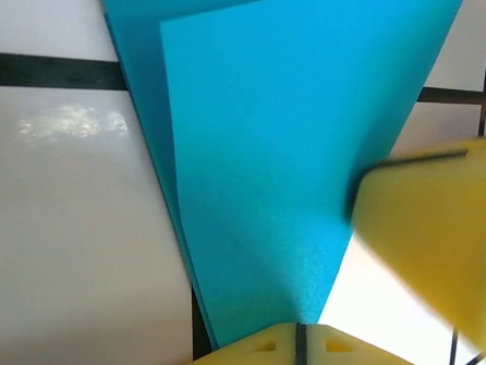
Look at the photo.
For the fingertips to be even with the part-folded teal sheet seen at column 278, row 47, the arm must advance 0.008 metres.
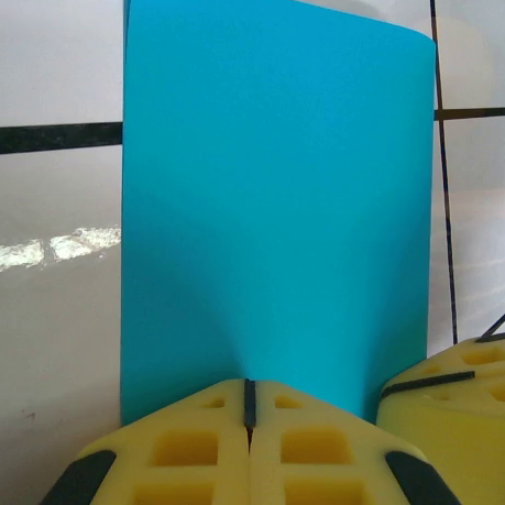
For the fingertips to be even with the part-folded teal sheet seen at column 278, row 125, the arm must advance 0.032 metres.
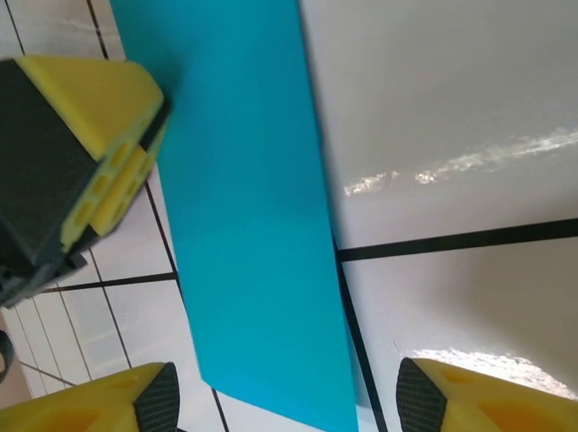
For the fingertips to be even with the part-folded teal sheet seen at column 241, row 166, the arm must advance 0.072 metres.
